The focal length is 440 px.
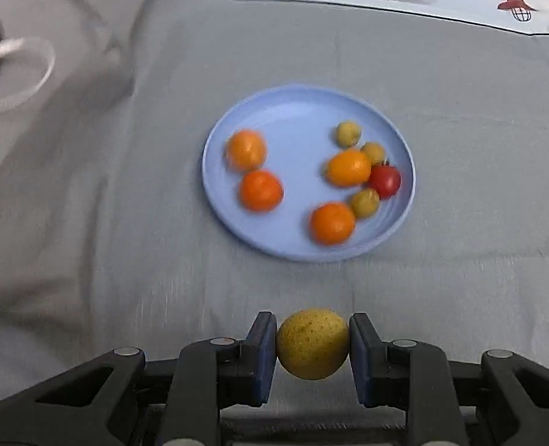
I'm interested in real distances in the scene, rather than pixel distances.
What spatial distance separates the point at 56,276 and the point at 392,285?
0.881ft

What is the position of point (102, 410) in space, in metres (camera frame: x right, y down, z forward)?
(-0.032, 0.034, 0.070)

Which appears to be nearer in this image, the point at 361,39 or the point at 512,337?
the point at 512,337

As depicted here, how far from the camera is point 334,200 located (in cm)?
39.5

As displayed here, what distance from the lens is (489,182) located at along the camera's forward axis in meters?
0.416

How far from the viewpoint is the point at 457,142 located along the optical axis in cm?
44.3

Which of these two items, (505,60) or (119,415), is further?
(505,60)

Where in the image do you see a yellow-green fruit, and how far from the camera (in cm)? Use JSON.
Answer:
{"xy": [311, 343], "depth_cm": 12.4}

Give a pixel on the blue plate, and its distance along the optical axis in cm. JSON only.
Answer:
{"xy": [269, 112], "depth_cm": 43.6}

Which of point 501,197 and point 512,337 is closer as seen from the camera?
point 512,337

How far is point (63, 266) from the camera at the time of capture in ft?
0.984

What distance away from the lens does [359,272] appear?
1.197ft

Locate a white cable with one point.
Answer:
(9,48)

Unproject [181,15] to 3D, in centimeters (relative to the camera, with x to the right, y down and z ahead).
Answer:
(-13.1, -27.8, 53.5)

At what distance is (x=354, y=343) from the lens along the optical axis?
0.398 ft

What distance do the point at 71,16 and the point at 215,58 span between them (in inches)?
7.86

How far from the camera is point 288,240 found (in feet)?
1.227

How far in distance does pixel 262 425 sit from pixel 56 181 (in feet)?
0.825

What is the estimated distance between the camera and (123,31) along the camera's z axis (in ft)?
1.301

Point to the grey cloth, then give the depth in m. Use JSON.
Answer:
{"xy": [505, 154], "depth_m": 0.436}

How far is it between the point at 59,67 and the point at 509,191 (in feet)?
1.456
